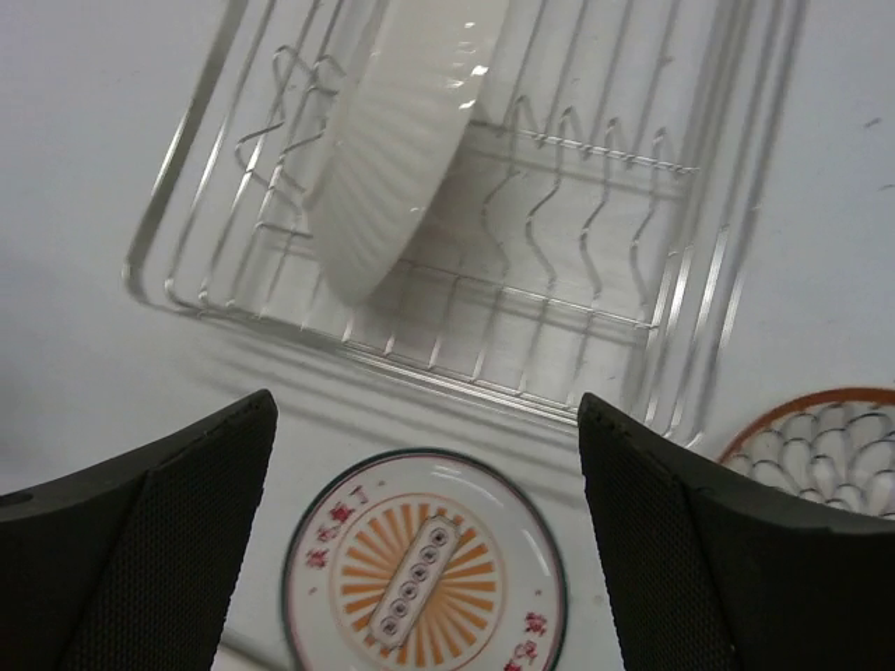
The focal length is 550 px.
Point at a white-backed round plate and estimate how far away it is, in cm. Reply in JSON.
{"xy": [424, 565], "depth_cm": 34.9}
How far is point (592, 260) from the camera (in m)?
0.38
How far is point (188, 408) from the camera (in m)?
0.39
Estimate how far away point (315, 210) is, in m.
0.27
